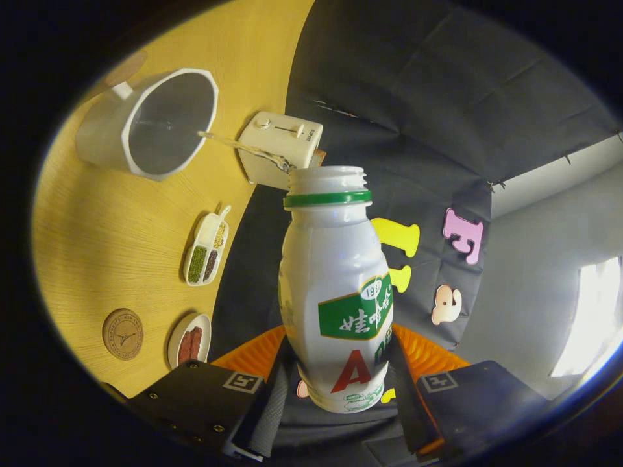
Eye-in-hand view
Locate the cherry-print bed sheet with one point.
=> No cherry-print bed sheet visible.
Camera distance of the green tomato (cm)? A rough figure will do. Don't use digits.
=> Green tomato not found.
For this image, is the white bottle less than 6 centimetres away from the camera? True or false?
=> False.
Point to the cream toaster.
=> (278,148)
